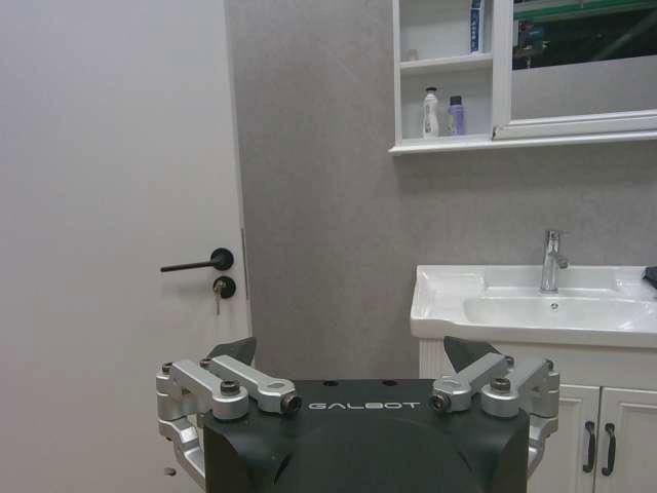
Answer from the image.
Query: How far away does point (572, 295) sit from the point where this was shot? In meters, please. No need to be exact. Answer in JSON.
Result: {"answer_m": 1.19}
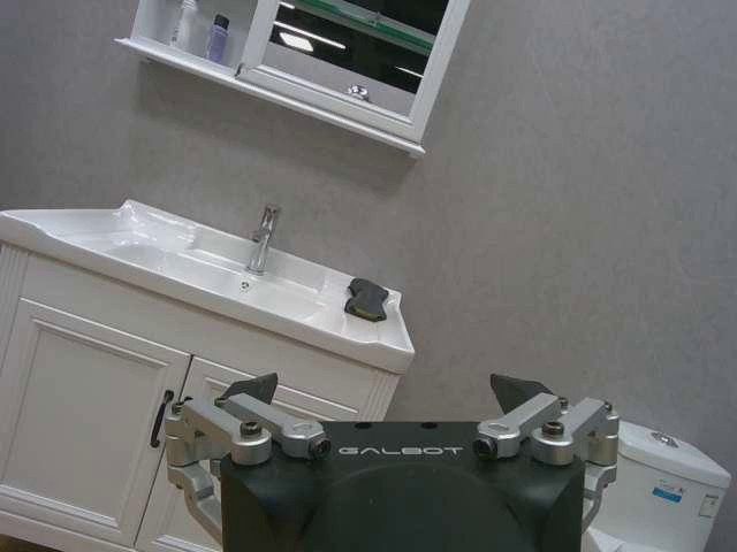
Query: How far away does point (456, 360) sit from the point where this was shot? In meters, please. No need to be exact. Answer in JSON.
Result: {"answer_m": 1.33}
